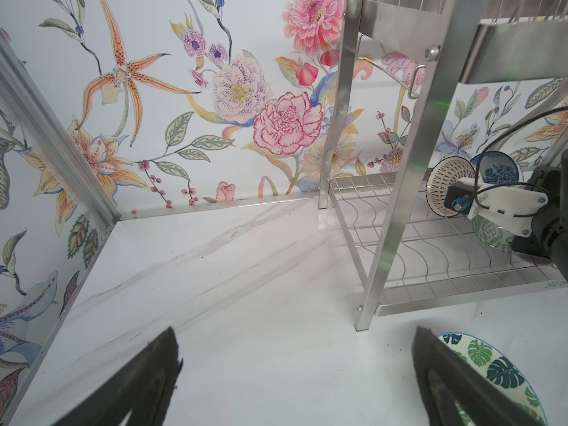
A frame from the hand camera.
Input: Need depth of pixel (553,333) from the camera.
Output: Pixel (553,333) sits 34.5 centimeters from the camera.
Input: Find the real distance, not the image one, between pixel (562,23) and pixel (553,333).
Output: Between pixel (562,23) and pixel (553,333), the distance is 42.6 centimeters.
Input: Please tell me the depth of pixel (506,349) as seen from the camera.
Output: Looking through the camera, pixel (506,349) is about 33.5 centimeters away.
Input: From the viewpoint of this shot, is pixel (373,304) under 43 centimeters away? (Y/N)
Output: Y
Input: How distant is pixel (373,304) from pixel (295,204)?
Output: The distance of pixel (295,204) from pixel (373,304) is about 30.5 centimeters.
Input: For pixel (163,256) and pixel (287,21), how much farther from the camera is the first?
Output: Depth-wise, pixel (163,256) exceeds pixel (287,21) by 7.9 centimeters.
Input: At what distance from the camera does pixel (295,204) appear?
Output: From the viewpoint of this photo, pixel (295,204) is 57.8 centimeters away.
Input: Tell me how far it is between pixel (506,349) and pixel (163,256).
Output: The actual distance between pixel (506,349) and pixel (163,256) is close to 59.5 centimeters.
